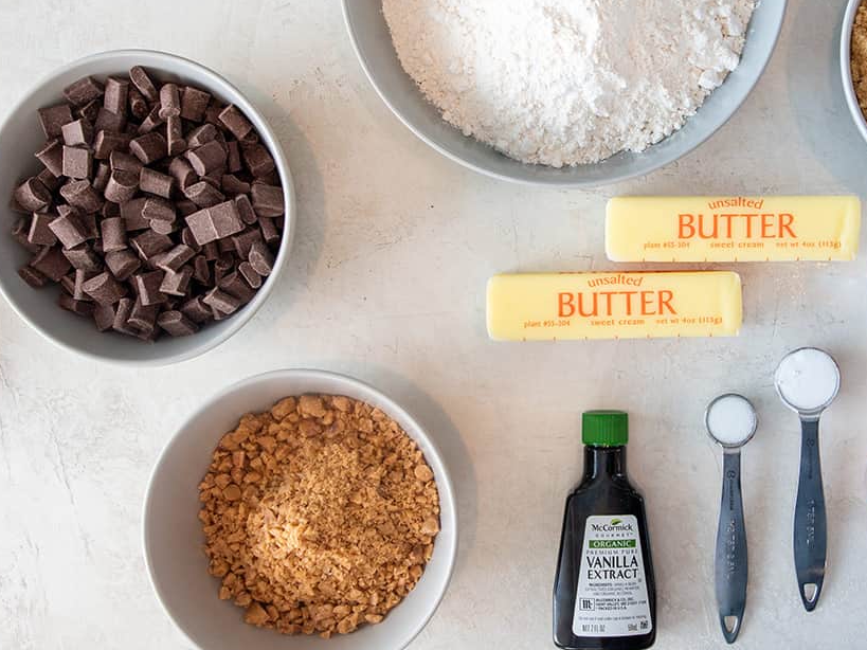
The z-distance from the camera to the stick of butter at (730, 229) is 57.0 centimeters.
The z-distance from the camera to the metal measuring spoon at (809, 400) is 58.4 centimeters.
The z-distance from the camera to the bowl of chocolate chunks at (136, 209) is 54.1 centimeters.
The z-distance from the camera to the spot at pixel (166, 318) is 54.6 centimeters.
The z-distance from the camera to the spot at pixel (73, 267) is 55.2 centimeters.
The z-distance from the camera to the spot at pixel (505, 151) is 56.6 centimeters.
